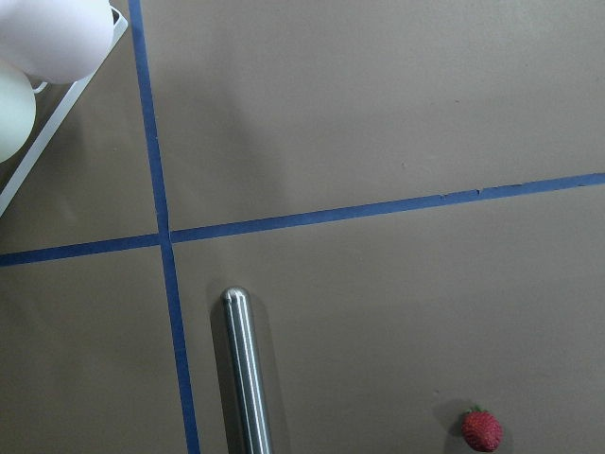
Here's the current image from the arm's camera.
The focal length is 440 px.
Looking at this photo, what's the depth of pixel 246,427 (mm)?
344 mm
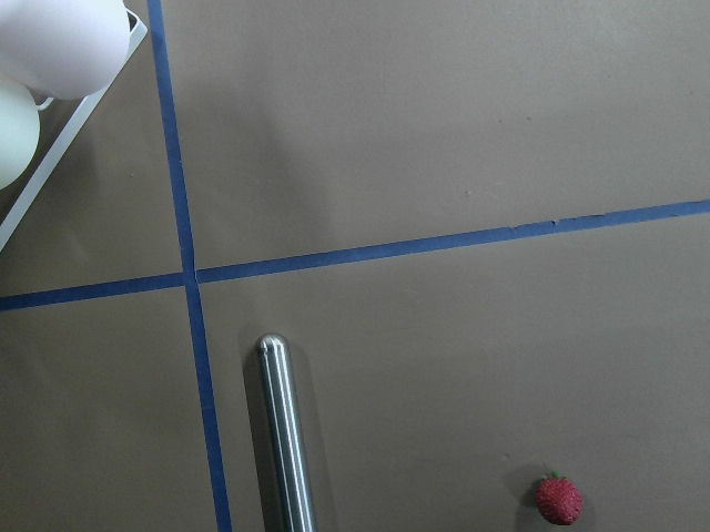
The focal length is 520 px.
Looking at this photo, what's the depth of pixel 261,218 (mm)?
369 mm
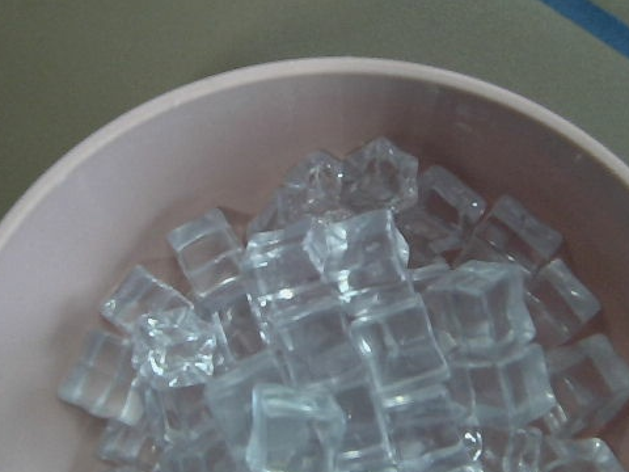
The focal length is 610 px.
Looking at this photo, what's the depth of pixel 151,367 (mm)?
181 mm
